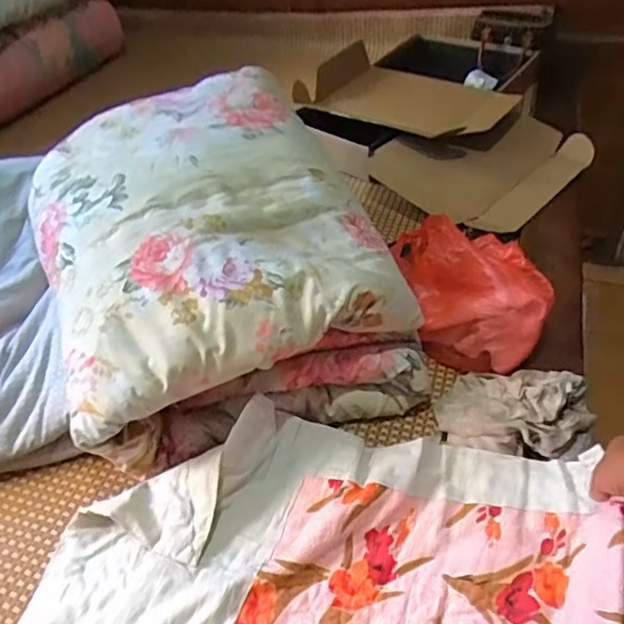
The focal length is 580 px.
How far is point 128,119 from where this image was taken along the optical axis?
0.87 m

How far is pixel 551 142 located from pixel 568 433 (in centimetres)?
73.0

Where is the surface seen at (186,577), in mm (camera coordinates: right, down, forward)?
(-138, 292, 635)

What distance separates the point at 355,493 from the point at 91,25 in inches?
66.95

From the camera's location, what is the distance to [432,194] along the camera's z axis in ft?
4.05

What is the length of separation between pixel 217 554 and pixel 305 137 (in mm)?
595

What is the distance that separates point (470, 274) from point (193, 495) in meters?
0.50

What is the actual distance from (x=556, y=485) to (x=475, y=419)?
0.12 m

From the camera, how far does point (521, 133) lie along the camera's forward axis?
1167 millimetres

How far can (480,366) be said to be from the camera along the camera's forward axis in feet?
2.65

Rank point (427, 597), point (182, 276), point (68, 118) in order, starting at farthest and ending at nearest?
point (68, 118) → point (182, 276) → point (427, 597)

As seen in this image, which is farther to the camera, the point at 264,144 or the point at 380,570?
the point at 264,144

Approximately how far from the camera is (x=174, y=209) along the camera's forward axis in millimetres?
724

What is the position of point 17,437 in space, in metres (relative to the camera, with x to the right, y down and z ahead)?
(-0.372, 0.159, 0.730)

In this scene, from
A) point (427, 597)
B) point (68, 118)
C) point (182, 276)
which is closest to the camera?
point (427, 597)

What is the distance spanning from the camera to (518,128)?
1.15m

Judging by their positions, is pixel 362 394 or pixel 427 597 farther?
pixel 362 394

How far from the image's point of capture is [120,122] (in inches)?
34.26

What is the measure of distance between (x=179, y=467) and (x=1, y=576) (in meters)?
0.23

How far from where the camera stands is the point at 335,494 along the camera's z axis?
0.68 metres

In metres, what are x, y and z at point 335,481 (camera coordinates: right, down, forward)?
(0.028, 0.203, 0.693)

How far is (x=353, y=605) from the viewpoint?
611 millimetres
